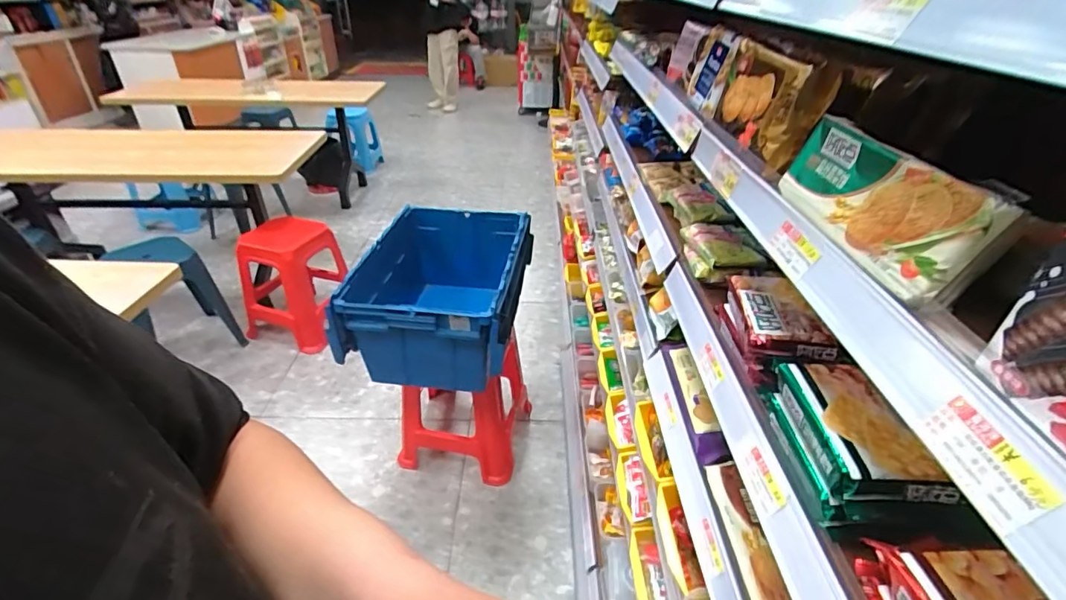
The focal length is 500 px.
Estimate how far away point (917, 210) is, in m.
0.365
